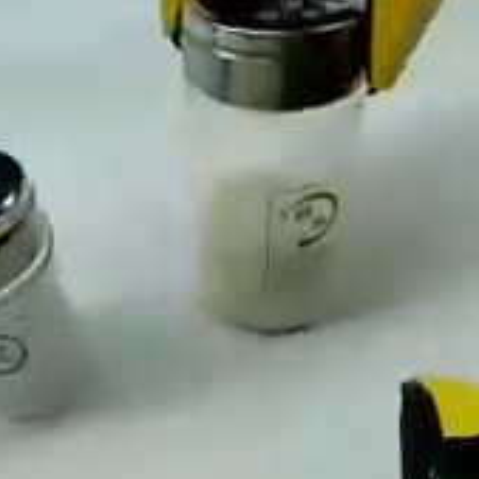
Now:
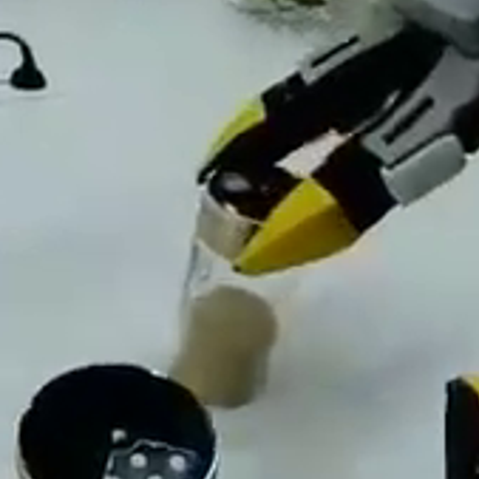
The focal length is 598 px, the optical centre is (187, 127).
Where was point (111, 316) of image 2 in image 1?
hidden
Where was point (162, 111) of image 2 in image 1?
out of view
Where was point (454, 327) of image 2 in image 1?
out of view
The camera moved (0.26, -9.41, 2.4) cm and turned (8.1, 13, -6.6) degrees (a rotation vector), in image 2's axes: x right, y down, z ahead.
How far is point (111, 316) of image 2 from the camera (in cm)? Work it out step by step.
Match in image 1: hidden, so can't triangulate
Depth ≈ 34.1 cm
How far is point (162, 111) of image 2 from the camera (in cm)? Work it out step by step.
Match in image 1: out of view, so can't triangulate
Depth ≈ 60.7 cm
